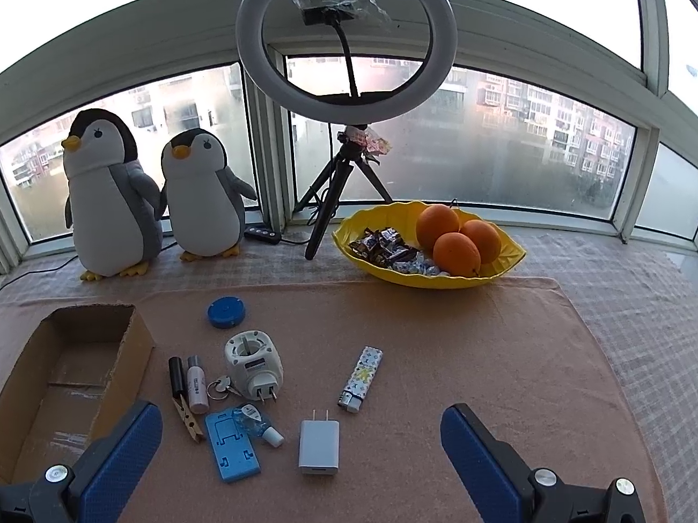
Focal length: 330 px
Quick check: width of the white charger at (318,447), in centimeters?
It measures about 4 centimeters.
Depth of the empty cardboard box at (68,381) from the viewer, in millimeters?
Estimated at 351 millimeters.
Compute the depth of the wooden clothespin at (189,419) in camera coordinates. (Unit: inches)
Its depth is about 12 inches.
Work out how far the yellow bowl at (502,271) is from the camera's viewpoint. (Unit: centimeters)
The camera is 42 centimeters from the yellow bowl at (502,271).
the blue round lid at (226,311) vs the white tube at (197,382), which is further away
Farther: the blue round lid
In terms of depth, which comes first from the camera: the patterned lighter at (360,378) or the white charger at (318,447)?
Pretty sure it's the white charger.
